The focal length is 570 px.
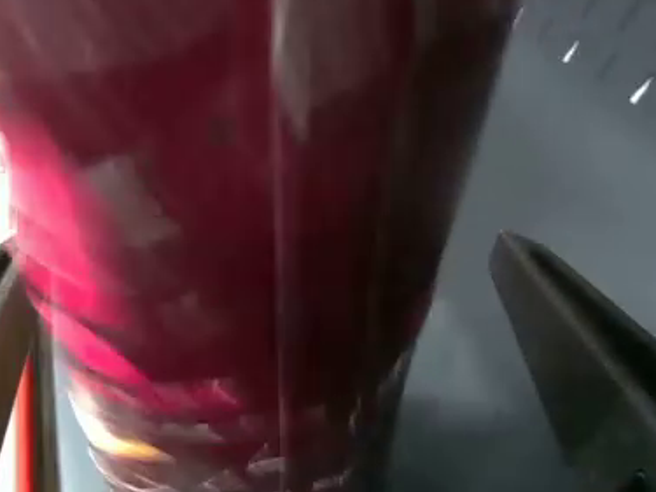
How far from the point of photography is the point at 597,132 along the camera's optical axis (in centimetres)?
34.6

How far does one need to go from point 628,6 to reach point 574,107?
5.8 centimetres

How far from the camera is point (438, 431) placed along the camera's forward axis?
202 mm

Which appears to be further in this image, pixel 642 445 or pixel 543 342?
pixel 543 342

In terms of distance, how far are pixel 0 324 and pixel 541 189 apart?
0.915 ft

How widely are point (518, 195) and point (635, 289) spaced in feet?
0.235

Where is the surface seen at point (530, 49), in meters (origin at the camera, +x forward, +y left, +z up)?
(0.384, -0.123, 0.121)

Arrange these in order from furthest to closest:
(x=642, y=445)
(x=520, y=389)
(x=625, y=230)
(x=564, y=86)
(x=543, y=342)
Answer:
1. (x=564, y=86)
2. (x=625, y=230)
3. (x=520, y=389)
4. (x=543, y=342)
5. (x=642, y=445)

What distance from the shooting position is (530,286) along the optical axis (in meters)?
0.111

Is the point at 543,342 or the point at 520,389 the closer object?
the point at 543,342

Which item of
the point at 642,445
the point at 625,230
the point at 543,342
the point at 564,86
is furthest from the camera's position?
the point at 564,86

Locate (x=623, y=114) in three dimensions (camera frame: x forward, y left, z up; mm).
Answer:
(331, -152, 68)

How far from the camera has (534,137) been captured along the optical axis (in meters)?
0.346

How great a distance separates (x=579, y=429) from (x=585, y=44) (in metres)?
0.302

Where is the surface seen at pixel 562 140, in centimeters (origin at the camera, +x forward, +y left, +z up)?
(34.3, -12.6, 5.7)

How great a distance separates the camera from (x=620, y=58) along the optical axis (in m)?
0.328

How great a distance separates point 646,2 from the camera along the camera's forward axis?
0.309 m

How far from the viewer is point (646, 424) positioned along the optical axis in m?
0.083

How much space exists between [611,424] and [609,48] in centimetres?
29.5

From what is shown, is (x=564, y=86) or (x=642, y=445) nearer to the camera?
(x=642, y=445)

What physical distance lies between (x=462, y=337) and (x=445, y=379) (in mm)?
24

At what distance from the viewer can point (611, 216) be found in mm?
296

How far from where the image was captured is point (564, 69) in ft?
1.189
